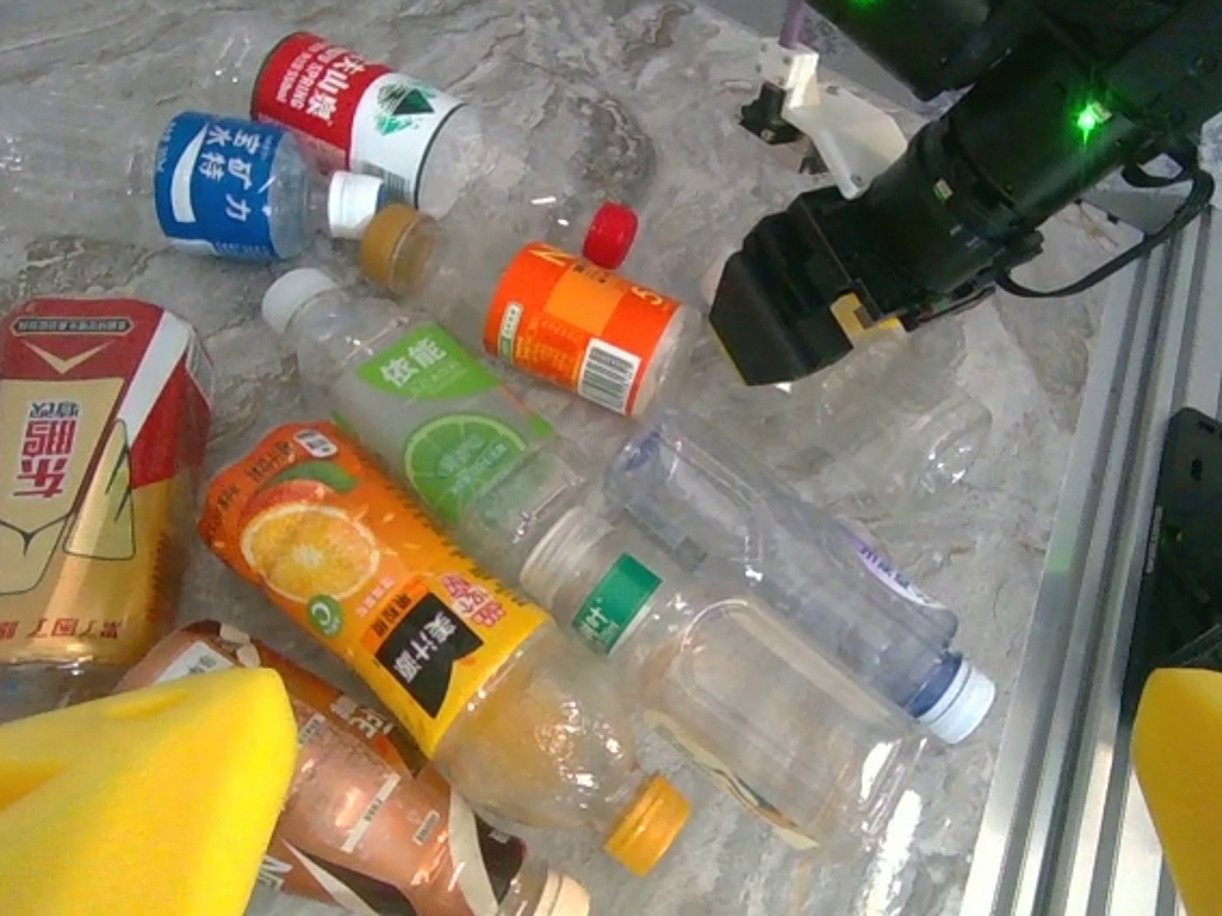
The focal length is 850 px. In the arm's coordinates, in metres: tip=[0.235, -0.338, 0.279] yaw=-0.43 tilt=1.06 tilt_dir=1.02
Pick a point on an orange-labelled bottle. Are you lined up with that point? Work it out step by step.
Orange-labelled bottle: pixel (576, 324)
Spot straight below the gripper: (561, 886)
Gap right in the image ≈ -0.018 m
Gap up in the image ≈ 0.211 m
Image right, in the arm's axes = (cos(yaw), sin(yaw)) = (cos(-0.43), sin(-0.43)) = (0.909, -0.417)
Image up, in the arm's axes = (-sin(yaw), cos(yaw)) = (0.417, 0.909)
Move = gap right × image right + gap up × image up = -0.018 × (0.909, -0.417) + 0.211 × (0.417, 0.909) = (0.072, 0.199) m
New position = tip + move = (0.235, -0.338) + (0.072, 0.199) = (0.307, -0.139) m
Distance to move = √(0.072² + 0.199²) = 0.212 m
Lined up (within 0.02 m)? 0.212 ≥ 0.02, so no
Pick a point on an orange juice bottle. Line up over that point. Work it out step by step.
Orange juice bottle: pixel (367, 572)
Spot straight below the gripper: (561, 886)
Gap right in the image ≈ -0.078 m
Gap up in the image ≈ 0.091 m
Image right, in the arm's axes = (cos(yaw), sin(yaw)) = (cos(-0.43), sin(-0.43)) = (0.909, -0.417)
Image up, in the arm's axes = (-sin(yaw), cos(yaw)) = (0.417, 0.909)
Move = gap right × image right + gap up × image up = -0.078 × (0.909, -0.417) + 0.091 × (0.417, 0.909) = (-0.033, 0.115) m
New position = tip + move = (0.235, -0.338) + (-0.033, 0.115) = (0.202, -0.223) m
Distance to move = √((-0.033)² + 0.115²) = 0.120 m
Lined up before the move (within 0.02 m)? 0.120 ≥ 0.02, so no
